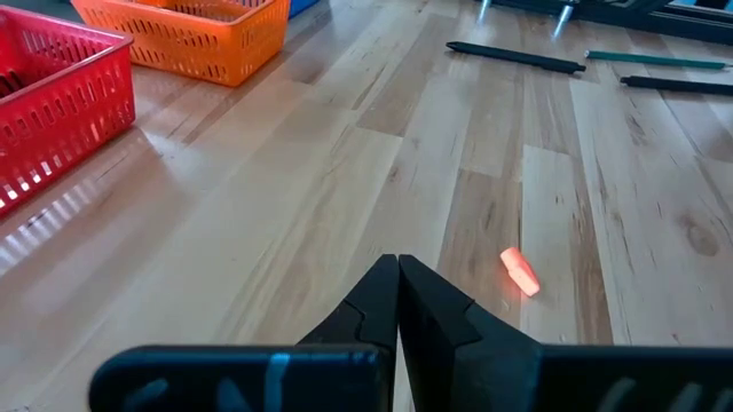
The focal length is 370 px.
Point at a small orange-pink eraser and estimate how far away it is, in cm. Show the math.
Pixel: (520, 275)
Edges: (504, 249), (536, 293)
Size in the image = √((536 − 504)² + (293 − 249)²) = 54 px
Physical size ≈ 2.6 cm
Depth = focal length × physical size ÷ size in the image = 370 × 2.6 ÷ 54 = 17.8 cm
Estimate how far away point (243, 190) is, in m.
0.224
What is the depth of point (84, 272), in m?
0.176
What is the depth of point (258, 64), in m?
0.323
